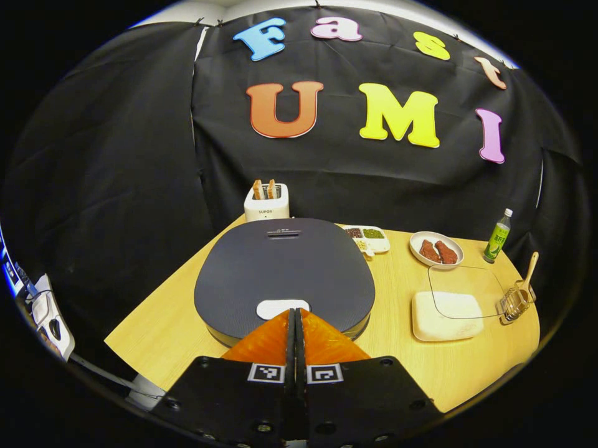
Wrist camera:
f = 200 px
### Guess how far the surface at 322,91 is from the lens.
Approx. 59.2 cm

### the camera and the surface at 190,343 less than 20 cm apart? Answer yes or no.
No

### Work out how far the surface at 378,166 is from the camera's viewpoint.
Approx. 69.4 cm

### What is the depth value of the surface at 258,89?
Approx. 61.6 cm

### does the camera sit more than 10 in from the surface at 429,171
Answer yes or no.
Yes

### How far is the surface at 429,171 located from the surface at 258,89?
Approx. 78.2 cm

